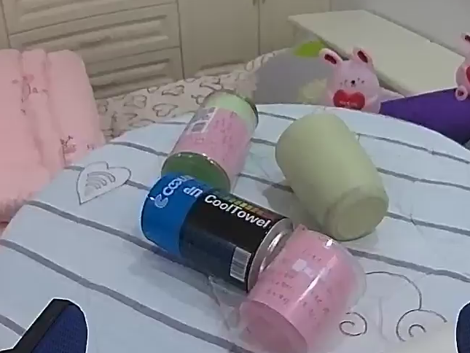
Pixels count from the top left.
Q: Before the grasp: does the pale green cup at 333,175 fit within a 4.4 centimeters grip aperture? (Y/N)
A: N
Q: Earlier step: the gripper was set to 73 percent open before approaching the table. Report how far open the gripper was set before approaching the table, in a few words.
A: 73 percent open
Q: Does the blue-black CoolTowel can at 213,229 or the pale green cup at 333,175 sit farther from the camera?
A: the pale green cup
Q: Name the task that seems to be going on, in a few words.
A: picking up or sorting cylindrical containers
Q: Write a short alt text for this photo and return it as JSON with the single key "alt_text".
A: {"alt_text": "Four cylindrical containers on a table with a striped cloth, with a pink bunny figure behind them"}
Q: How long is it, the pale green cup at 333,175?
A: about 12.1 centimeters
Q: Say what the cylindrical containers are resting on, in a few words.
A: a striped tablecloth
